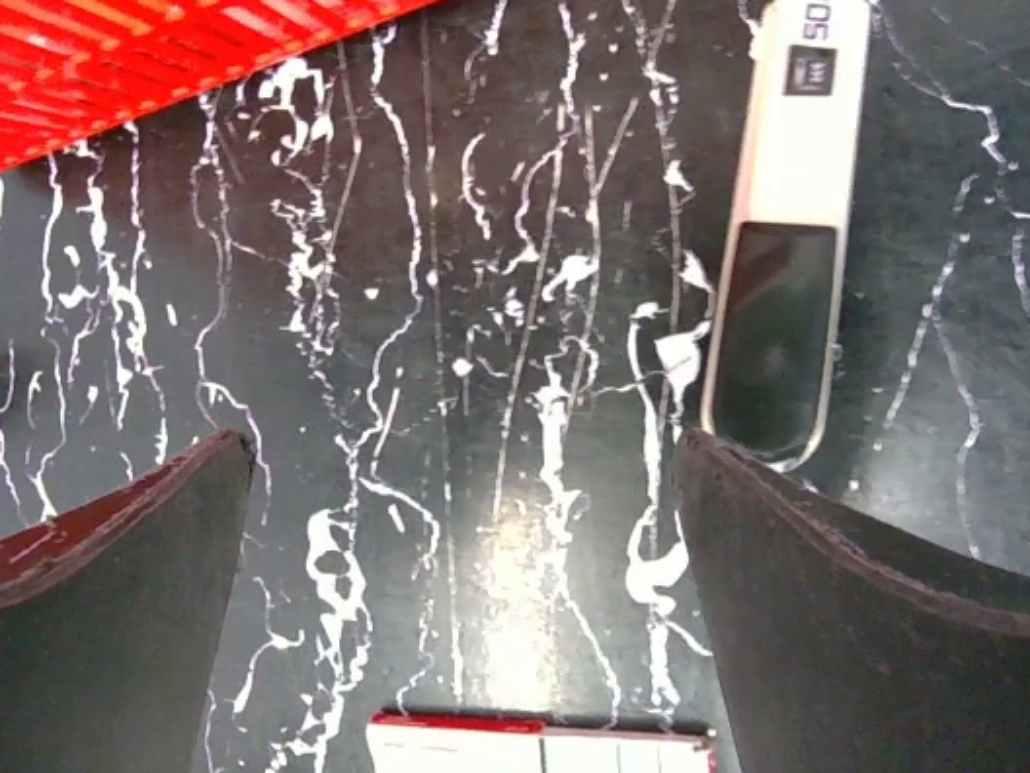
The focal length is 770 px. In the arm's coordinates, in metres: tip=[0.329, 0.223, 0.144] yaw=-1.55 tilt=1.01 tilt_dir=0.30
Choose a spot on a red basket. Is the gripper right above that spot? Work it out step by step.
Red basket: at (22, 16)
Spot straight below the gripper: (619, 436)
Offset right in the image ≈ -0.161 m
Offset up in the image ≈ 0.134 m
Image right, in the arm's axes = (cos(yaw), sin(yaw)) = (cos(-1.55), sin(-1.55)) = (0.021, -1.000)
Image up, in the arm's axes = (-sin(yaw), cos(yaw)) = (1.000, 0.021)
Move = offset right × image right + offset up × image up = -0.161 × (0.021, -1.000) + 0.134 × (1.000, 0.021) = (0.131, 0.164) m
Goal = tip + move = (0.329, 0.223) + (0.131, 0.164) = (0.460, 0.387) m
Length of the move = √(0.131² + 0.164²) = 0.210 m
Lined up (within 0.02 m)? 0.210 ≥ 0.02, so no
